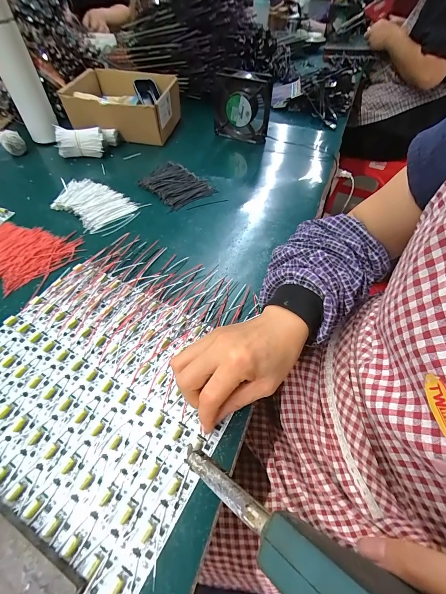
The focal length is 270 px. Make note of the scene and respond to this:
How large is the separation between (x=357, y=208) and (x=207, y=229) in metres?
0.224

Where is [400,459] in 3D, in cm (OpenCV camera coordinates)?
(13.5, 12.4, 20.8)

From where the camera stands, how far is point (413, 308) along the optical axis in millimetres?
198

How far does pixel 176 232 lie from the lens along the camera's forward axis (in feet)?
1.472

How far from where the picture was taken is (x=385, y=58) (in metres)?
0.980

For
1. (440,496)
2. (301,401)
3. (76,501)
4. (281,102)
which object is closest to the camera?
(440,496)

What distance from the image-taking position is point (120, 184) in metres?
0.534

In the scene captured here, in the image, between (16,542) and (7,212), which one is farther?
(7,212)

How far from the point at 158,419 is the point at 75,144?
1.962 ft

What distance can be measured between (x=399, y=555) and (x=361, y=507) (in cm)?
15.2

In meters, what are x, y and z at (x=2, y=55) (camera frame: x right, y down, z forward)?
(-0.426, -0.466, 0.526)

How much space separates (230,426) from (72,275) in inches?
11.42

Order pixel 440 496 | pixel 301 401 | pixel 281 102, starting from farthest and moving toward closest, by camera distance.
pixel 281 102, pixel 301 401, pixel 440 496

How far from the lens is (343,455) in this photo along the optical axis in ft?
0.957

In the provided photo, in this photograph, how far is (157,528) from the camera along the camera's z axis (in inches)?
8.64

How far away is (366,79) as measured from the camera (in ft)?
3.306

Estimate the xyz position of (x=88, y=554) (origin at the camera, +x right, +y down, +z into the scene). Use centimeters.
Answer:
(-10.2, 19.6, 20.8)

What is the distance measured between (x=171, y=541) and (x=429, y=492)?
196 mm

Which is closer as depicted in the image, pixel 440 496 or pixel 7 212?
pixel 440 496

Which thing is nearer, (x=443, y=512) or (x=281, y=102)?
(x=443, y=512)

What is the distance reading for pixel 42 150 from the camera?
0.632 metres

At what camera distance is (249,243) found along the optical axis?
1.409 ft
